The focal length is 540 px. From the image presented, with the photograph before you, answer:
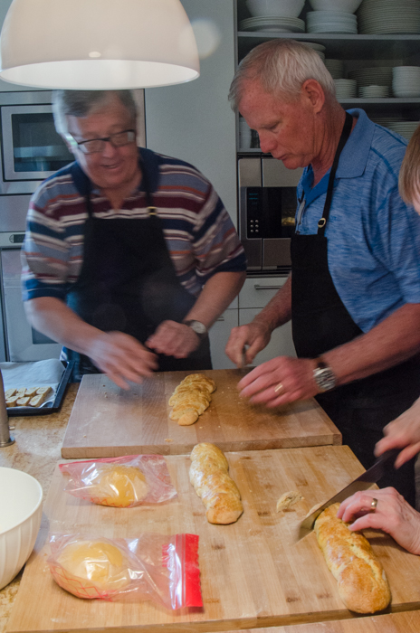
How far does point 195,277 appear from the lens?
188cm

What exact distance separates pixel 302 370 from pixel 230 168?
6.47 feet

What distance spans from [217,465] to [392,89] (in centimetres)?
283

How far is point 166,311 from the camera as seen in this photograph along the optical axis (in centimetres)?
189

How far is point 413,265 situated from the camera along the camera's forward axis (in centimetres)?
124

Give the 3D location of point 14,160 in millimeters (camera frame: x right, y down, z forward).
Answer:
(-1053, -839, 2906)

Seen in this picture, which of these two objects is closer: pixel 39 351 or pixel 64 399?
pixel 64 399

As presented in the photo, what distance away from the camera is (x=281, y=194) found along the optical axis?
3062 mm

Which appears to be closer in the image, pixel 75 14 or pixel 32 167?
pixel 75 14

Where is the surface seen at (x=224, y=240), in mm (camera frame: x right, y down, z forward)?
(46, -253, 1792)

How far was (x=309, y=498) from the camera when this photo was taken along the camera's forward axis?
3.23 feet

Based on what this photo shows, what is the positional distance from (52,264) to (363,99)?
2.21 metres

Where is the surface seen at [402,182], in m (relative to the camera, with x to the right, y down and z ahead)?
(0.35, -0.25, 1.00)

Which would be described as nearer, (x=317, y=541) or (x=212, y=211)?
(x=317, y=541)

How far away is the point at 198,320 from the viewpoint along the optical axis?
166cm

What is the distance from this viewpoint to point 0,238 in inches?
116

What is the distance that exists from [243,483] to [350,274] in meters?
0.61

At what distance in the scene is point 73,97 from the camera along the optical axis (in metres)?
1.49

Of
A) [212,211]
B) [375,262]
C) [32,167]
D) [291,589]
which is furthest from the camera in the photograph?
[32,167]

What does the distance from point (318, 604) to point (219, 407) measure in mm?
655

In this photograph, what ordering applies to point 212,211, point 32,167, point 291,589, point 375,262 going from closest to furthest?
point 291,589
point 375,262
point 212,211
point 32,167

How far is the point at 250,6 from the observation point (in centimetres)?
292

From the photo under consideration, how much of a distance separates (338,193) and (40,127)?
2.09 meters
